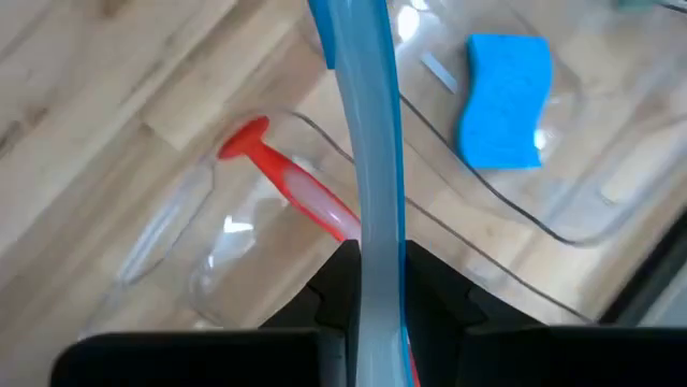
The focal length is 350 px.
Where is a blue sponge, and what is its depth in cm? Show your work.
Pixel: (511, 66)
Edges: (497, 168), (512, 35)
Span in pixels = √((512 - 497)² + (168 - 35)²) = 134 px
Actual span ≈ 10.4 cm
Depth = focal length · actual span / span in pixels = 350 · 10.4 / 134 = 27.2 cm
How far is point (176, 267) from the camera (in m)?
0.269
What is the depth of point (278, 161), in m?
0.274
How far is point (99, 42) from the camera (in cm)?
25.8
